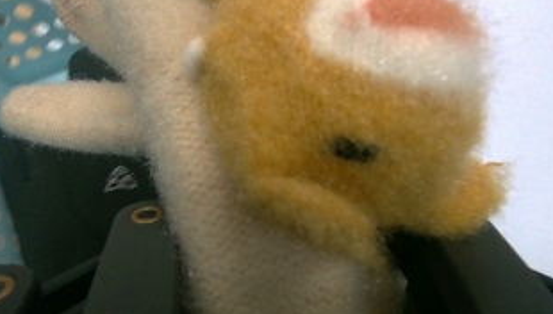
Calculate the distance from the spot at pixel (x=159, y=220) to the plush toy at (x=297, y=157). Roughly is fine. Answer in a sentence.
They're about 3cm apart.
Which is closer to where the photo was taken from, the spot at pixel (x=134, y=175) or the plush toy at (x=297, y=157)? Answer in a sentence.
The closer one is the plush toy at (x=297, y=157).
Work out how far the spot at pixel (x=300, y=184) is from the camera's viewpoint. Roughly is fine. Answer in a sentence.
I'd estimate 6cm.
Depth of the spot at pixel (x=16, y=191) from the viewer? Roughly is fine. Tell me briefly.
Somewhere near 20cm.
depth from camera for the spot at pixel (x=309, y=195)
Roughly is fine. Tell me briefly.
Approximately 6cm.
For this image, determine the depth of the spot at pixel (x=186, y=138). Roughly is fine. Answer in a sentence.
The depth is 7cm.
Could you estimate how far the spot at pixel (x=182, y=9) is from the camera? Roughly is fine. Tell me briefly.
Estimated at 7cm.
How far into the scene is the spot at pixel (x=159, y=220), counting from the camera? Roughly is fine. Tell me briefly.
About 8cm from the camera.
